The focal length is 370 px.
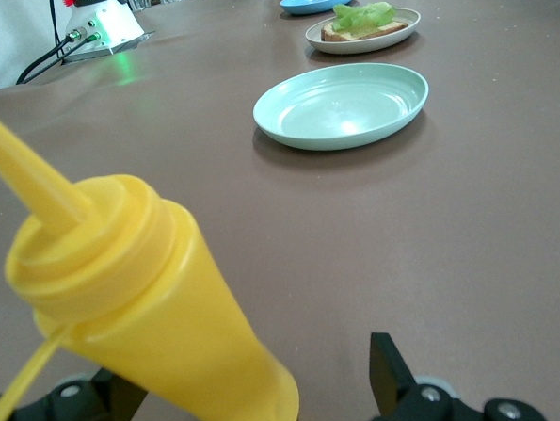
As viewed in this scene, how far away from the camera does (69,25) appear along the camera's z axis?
0.987 m

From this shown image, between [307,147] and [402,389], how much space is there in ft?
0.927

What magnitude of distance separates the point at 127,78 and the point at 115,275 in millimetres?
777

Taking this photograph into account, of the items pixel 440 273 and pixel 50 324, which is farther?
pixel 440 273

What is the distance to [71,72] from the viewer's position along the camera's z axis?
883 millimetres

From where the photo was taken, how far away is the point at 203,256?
0.100 m

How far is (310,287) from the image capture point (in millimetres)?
248

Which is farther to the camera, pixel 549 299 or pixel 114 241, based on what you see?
pixel 549 299

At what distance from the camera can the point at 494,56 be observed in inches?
18.81

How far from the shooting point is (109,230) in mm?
80

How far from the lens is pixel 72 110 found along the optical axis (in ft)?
2.141

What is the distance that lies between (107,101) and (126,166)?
28.4 cm

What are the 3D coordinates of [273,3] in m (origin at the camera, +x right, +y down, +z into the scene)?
(-0.019, -0.616, 1.071)

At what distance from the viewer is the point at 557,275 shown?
21.5cm

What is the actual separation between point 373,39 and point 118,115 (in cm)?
42.1

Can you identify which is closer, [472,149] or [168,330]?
[168,330]

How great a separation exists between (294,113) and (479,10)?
1.518 ft

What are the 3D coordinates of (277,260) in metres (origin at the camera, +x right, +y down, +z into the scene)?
(-0.002, 0.037, 0.274)

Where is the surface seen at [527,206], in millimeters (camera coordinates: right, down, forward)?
(183, -3, 262)

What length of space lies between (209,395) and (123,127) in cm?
50.4

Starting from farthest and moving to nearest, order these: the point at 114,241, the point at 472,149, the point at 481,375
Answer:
the point at 472,149
the point at 481,375
the point at 114,241

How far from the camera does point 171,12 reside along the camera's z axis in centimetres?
130.0

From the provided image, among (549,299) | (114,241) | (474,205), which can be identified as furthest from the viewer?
(474,205)
